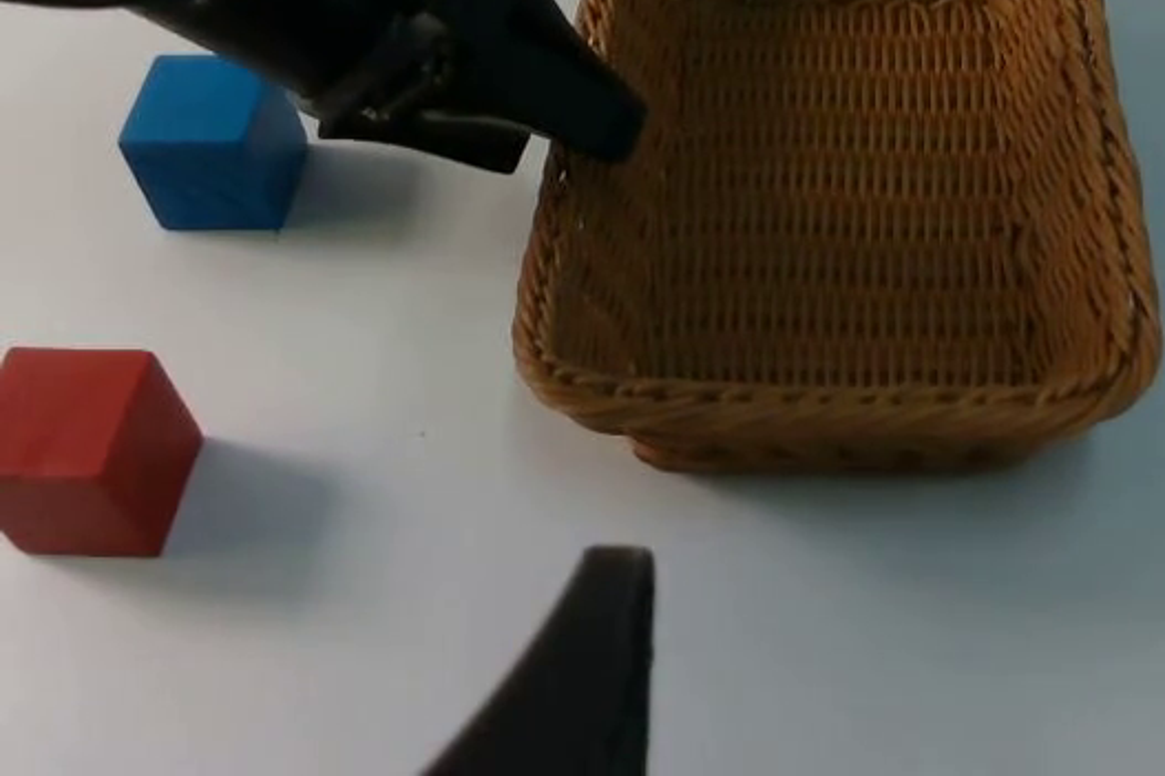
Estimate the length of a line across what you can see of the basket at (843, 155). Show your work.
Actual size: about 19.6 cm
Edge pixels: (547, 162), (1135, 162)
Size in the image = 1135 - 547 = 588 px
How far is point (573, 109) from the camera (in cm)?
42.5
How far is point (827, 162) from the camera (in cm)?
54.3
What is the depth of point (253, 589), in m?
0.436
